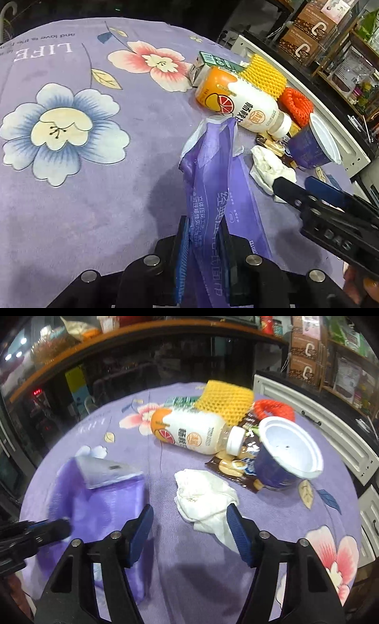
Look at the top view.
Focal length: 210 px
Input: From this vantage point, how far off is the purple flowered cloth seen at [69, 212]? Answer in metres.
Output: Its depth is about 0.132 m.
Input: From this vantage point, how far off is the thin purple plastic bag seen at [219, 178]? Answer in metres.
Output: Its depth is about 0.113 m.
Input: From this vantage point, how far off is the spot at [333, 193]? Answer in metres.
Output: Its depth is about 0.184 m.
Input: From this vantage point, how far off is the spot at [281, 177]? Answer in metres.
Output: Its depth is about 0.179 m.
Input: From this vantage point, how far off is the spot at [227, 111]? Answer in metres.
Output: Its depth is about 0.266 m.
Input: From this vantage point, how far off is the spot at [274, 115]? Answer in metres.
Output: Its depth is about 0.263 m.
